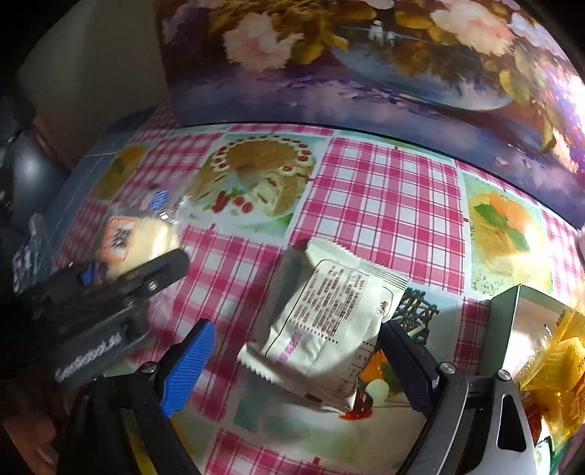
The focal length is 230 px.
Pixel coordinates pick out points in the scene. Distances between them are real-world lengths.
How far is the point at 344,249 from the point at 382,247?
0.092 feet

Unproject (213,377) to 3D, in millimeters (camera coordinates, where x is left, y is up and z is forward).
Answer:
(51, -74, 119)

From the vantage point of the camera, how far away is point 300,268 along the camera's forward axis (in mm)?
141

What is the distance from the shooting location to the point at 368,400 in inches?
4.03

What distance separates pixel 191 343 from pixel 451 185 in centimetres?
21.3

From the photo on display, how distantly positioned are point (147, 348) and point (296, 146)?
0.210 metres

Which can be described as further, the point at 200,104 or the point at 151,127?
the point at 151,127

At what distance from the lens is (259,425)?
104 millimetres

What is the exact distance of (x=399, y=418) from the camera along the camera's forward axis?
9.4 cm

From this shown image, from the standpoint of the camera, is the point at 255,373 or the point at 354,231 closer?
the point at 255,373

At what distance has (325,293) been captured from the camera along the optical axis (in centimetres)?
11.2

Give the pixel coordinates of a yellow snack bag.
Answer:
[559, 365]

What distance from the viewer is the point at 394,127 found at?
17.1 centimetres

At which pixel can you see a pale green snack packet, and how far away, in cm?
(329, 322), 10.6 cm

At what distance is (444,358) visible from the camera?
10.3cm

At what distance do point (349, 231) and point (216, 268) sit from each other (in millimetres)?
94

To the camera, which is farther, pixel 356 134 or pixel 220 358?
pixel 356 134

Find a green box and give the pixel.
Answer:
(512,322)

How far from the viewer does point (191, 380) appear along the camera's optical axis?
0.076 metres

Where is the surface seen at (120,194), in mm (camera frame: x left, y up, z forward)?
(223, 79, 214)
